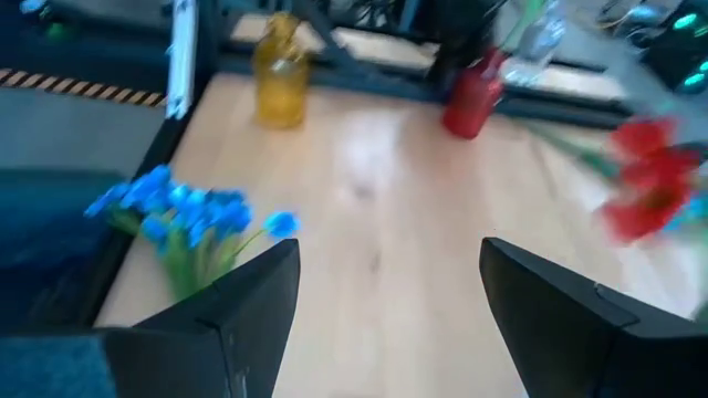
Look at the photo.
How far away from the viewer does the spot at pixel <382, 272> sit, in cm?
The depth is 36.0cm.
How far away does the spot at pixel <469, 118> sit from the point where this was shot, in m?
Its depth is about 0.497m.
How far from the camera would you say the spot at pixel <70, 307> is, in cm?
I'd estimate 28.3cm.
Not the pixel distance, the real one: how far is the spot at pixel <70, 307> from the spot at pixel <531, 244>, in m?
About 0.453m apart.
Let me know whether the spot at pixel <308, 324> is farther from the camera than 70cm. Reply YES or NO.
NO
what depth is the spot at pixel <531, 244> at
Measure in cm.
It's about 41.6cm away.
